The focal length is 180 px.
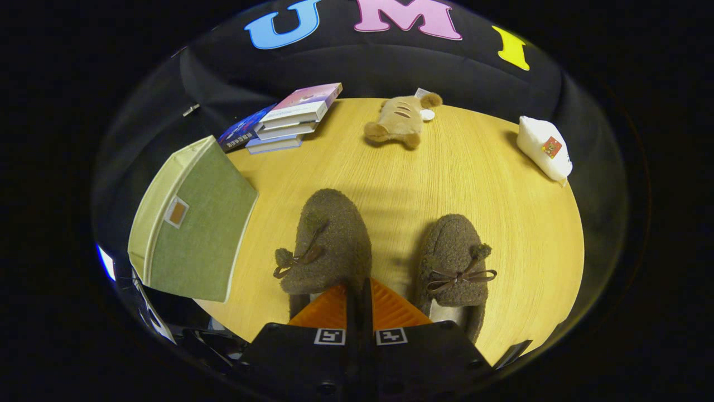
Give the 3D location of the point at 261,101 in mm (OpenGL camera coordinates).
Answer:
(-518, 630, -682)

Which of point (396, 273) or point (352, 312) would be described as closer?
point (352, 312)

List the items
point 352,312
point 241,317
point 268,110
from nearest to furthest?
point 352,312
point 241,317
point 268,110

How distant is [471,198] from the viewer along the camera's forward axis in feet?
0.882

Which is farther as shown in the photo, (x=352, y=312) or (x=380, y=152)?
(x=380, y=152)

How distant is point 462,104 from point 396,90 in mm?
247

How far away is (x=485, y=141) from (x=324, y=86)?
19.58 inches

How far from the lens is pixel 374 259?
244 millimetres

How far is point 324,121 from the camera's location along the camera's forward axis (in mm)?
480

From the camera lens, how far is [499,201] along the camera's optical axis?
25.5cm

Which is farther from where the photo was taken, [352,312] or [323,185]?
[323,185]

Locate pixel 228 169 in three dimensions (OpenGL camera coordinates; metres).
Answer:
(-0.231, 0.076, -0.248)

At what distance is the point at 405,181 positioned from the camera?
309mm

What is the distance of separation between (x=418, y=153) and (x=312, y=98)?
318 mm

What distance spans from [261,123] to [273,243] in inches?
12.83

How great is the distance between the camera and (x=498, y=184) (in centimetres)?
27.4

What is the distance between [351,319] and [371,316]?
11mm

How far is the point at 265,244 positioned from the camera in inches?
11.15

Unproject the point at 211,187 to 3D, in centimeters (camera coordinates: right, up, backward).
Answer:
(-23.6, 3.6, -21.4)

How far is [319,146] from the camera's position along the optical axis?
41.0cm

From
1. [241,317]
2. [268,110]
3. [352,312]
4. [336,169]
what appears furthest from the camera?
[268,110]

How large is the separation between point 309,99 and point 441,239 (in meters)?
0.468

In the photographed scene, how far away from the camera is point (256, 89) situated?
0.602 metres
